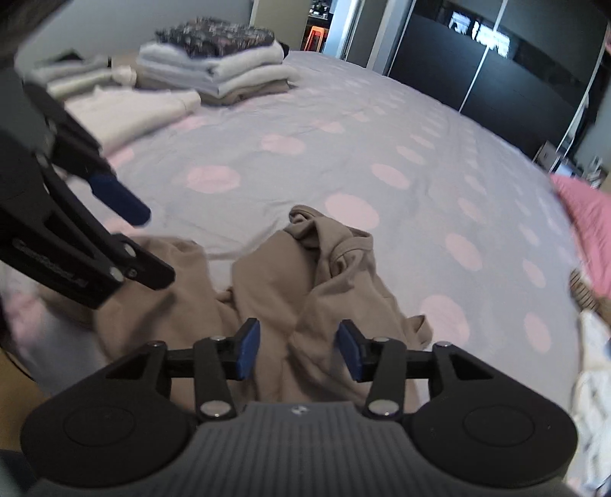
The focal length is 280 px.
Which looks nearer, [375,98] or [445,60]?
[375,98]

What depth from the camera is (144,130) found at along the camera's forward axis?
39.2 centimetres

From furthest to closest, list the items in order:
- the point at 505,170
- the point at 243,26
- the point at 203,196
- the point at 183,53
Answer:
the point at 505,170 > the point at 243,26 > the point at 183,53 > the point at 203,196

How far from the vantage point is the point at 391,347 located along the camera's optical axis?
0.09 meters

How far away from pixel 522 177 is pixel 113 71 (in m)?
1.34

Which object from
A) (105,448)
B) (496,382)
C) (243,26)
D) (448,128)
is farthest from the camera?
(448,128)

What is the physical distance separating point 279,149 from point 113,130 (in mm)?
278

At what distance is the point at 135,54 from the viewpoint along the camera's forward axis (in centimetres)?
61.7

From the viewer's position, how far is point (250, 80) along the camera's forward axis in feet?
1.72

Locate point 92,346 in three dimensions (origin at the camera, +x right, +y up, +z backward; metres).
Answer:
(-0.179, -0.077, -0.193)

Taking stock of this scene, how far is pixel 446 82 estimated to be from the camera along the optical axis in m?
1.84

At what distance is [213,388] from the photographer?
6.4 centimetres

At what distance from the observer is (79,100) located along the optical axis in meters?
0.39

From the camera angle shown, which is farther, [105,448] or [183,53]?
[183,53]

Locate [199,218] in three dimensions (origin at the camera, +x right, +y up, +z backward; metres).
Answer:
(-0.113, 0.045, -0.311)

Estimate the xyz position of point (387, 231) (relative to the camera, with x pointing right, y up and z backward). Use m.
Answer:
(0.117, 0.035, -0.369)

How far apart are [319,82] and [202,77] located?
48.8cm

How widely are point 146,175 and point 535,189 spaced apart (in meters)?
1.21

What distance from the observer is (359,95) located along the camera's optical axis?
0.82 meters

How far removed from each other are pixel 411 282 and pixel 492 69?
2.42m

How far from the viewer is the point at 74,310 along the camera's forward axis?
0.20 metres

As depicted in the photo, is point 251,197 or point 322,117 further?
point 322,117

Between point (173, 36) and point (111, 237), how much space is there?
599 mm
